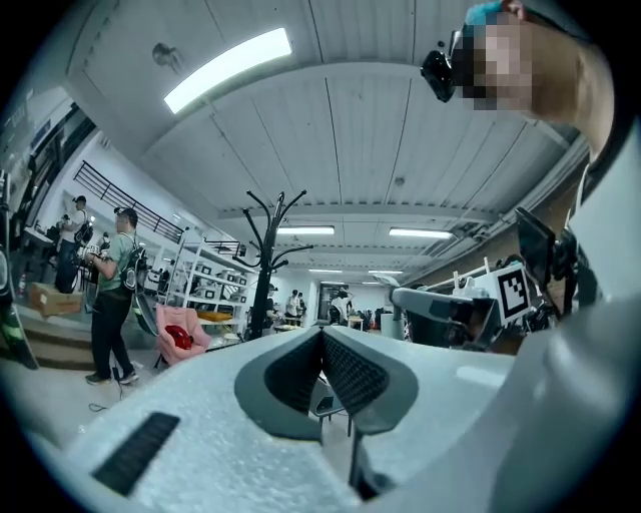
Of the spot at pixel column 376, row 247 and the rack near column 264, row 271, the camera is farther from the spot at pixel column 376, row 247.
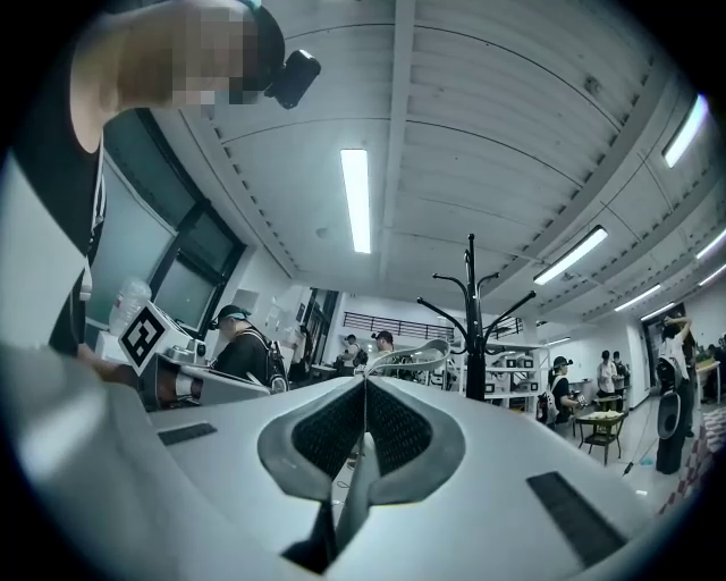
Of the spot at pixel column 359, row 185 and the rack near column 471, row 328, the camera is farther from the spot at pixel column 359, row 185.
